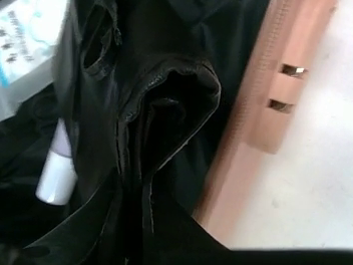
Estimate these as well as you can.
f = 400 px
Work out how far the white packet at (15, 50) is from the camera's viewpoint. Report lengths in m. Digits only. -> 0.334
Am I right that pixel (173, 264) is closer to the camera than the white tube at (55, 171), or not? Answer yes or no. -> yes
What's the z-distance of pixel (341, 19) from the camera? Report lengths in m. Digits only. -> 0.245
In this image, which is closer: pixel (237, 6) or pixel (267, 76)? -> pixel (267, 76)
